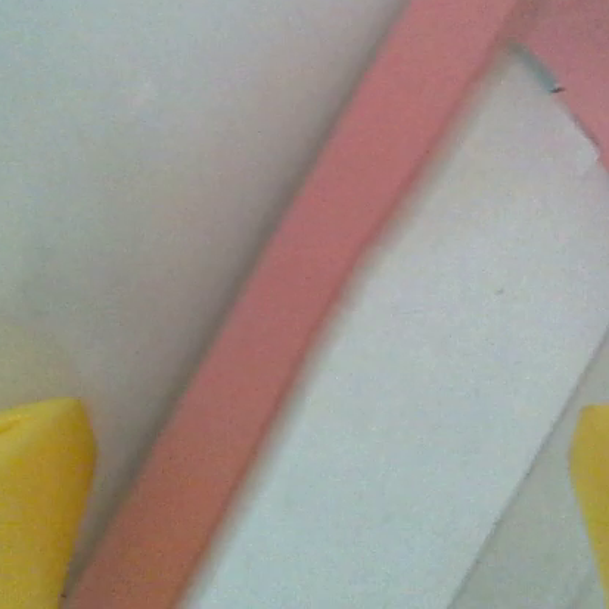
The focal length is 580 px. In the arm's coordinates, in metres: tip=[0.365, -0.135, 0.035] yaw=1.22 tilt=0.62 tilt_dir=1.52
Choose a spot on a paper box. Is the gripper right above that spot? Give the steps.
Paper box: at (449, 388)
Spot straight below the gripper: (262, 366)
Gap right in the picture ≈ 0.052 m
Gap up in the picture ≈ -0.023 m
Picture right, in the arm's axes = (cos(yaw), sin(yaw)) = (cos(1.22), sin(1.22)) = (0.344, 0.939)
Picture up, in the arm's axes = (-sin(yaw), cos(yaw)) = (-0.939, 0.344)
Move = gap right × picture right + gap up × picture up = 0.052 × (0.344, 0.939) + (-0.023) × (-0.939, 0.344) = (0.039, 0.041) m
Target = tip + move = (0.365, -0.135) + (0.039, 0.041) = (0.404, -0.094) m
Distance to move = √(0.039² + 0.041²) = 0.057 m
Lined up (within 0.02 m)? 0.057 ≥ 0.02, so no
